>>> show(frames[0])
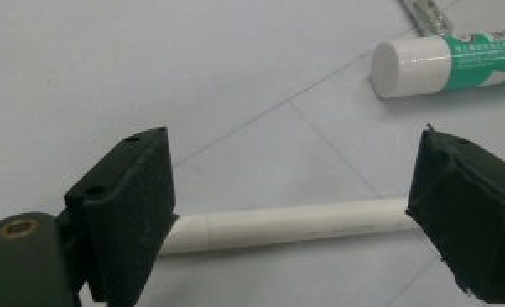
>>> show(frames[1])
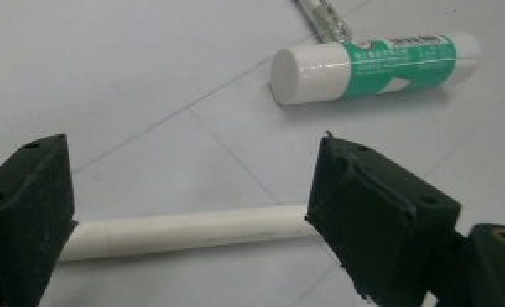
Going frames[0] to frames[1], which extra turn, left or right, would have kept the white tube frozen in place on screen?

Left

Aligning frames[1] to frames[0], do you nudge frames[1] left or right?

Right

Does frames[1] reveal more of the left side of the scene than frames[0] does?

No

